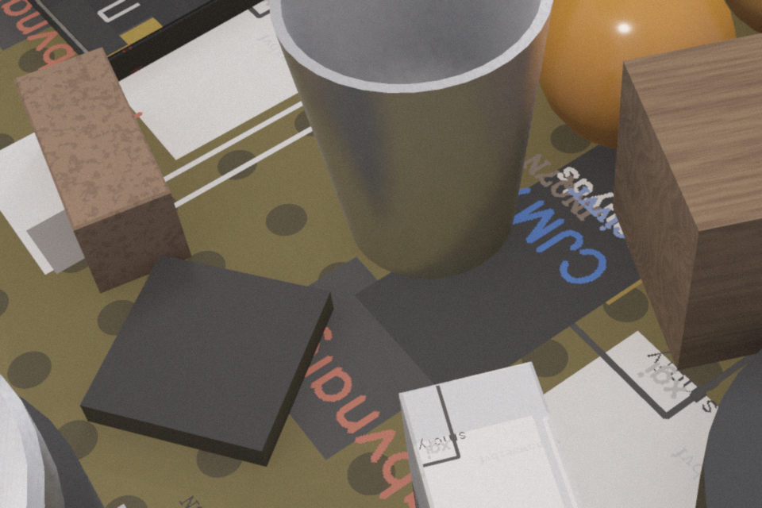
Q: Quick one: depth of the box at (102, 169)? A rough figure will do.
A: about 40 cm
Q: What's the camera's distance to pixel (316, 56)? A rough figure will do.
A: about 38 cm
Q: How much distance lies between pixel (497, 207) and the box at (102, 169), point to point? A rough figure will do.
A: about 12 cm
Q: Compute the depth of the tile at (209, 359) in camera coordinates. A rough figure will do.
A: about 38 cm
